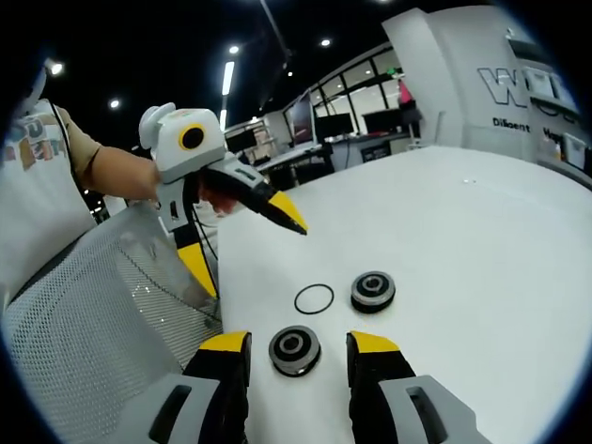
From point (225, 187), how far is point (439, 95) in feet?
7.59

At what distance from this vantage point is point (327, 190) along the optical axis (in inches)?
21.11

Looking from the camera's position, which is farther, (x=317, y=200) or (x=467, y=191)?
(x=317, y=200)

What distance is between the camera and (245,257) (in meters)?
0.33

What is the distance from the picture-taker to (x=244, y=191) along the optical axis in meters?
0.20

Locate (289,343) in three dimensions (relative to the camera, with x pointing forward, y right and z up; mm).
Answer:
(136, -5, -96)

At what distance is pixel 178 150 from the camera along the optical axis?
0.503ft

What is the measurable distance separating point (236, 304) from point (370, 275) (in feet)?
0.53

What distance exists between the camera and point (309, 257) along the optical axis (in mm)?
272

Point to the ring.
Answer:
(313,299)

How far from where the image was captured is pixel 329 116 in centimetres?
228.3

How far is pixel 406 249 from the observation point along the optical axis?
0.22 metres

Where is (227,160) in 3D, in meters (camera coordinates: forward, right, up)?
(0.209, -0.077, 0.071)

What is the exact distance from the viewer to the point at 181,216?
0.16 metres

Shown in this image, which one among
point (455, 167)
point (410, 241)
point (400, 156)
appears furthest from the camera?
point (400, 156)

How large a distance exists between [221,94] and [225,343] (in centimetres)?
412.3

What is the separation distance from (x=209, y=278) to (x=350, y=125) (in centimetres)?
276.9

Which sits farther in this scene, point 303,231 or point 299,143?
point 299,143
